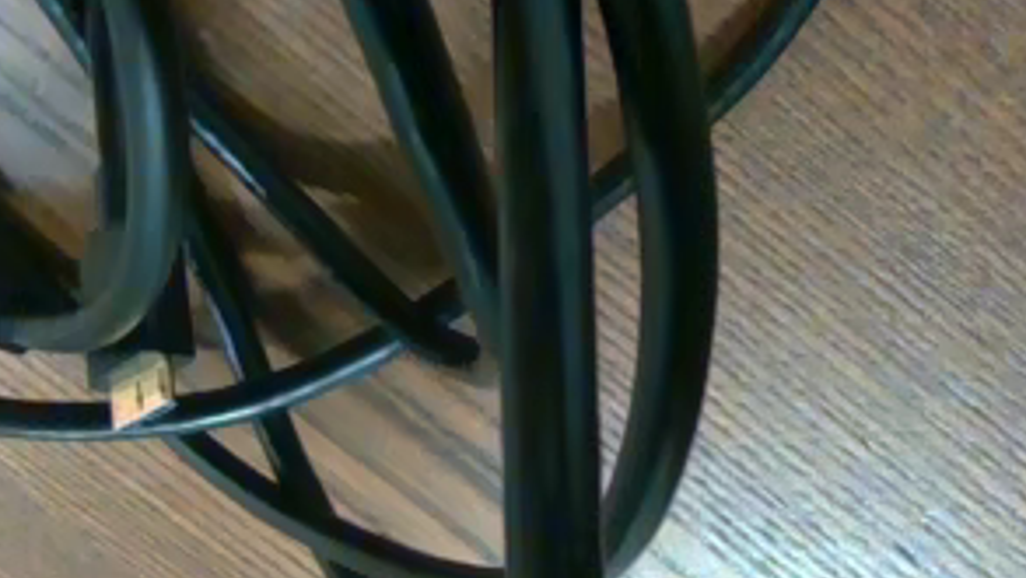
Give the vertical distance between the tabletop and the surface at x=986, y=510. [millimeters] 0
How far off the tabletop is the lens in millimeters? 157
